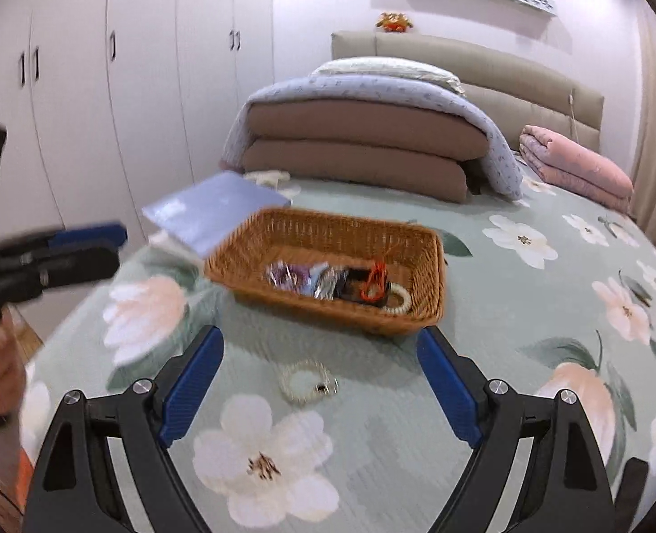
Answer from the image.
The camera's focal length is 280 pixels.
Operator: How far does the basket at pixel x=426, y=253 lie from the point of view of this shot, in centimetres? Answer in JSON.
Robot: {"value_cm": 37.6}
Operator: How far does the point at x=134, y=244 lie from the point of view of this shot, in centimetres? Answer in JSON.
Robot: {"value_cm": 107.8}
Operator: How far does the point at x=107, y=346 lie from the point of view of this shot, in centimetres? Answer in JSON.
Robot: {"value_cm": 27.7}
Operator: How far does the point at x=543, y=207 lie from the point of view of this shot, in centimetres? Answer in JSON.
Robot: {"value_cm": 66.8}
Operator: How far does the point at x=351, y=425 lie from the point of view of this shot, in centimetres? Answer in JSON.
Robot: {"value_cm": 23.4}
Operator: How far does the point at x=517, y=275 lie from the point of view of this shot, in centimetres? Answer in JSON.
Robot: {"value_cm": 40.6}
